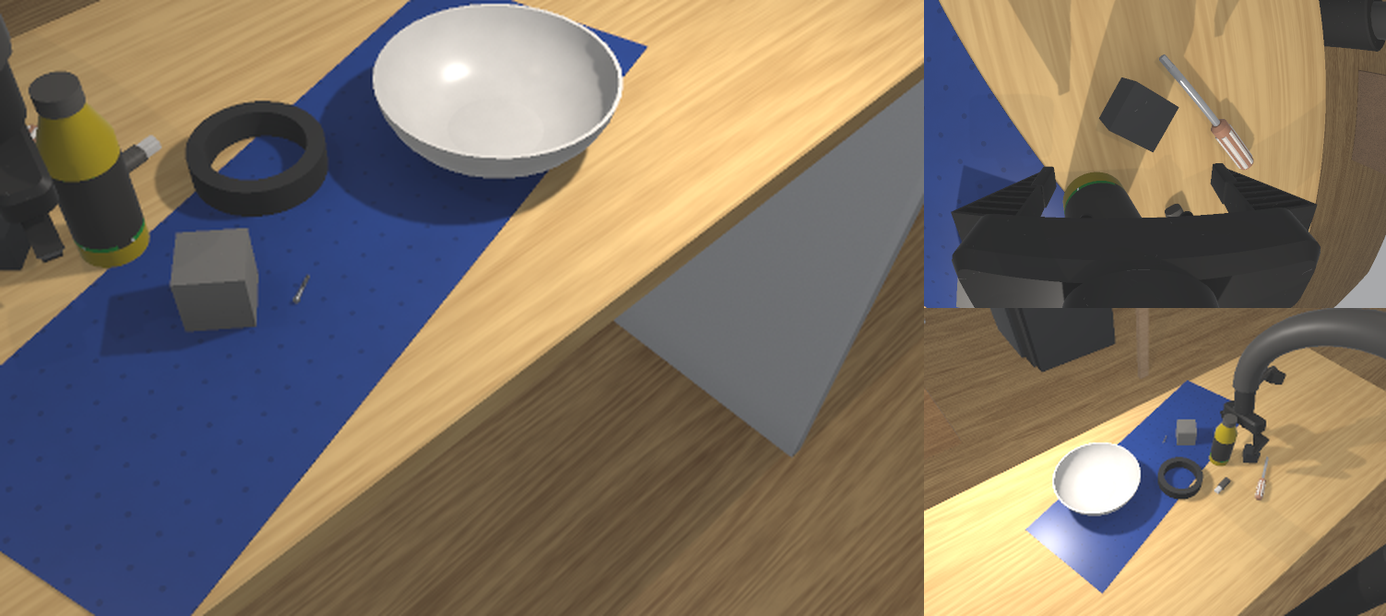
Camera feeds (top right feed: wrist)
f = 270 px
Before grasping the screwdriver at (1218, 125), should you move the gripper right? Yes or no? yes
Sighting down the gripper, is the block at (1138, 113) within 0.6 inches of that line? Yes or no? no
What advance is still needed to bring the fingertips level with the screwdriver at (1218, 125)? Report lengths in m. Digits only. 0.060
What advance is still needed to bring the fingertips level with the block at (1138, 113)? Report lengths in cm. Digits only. 2.0
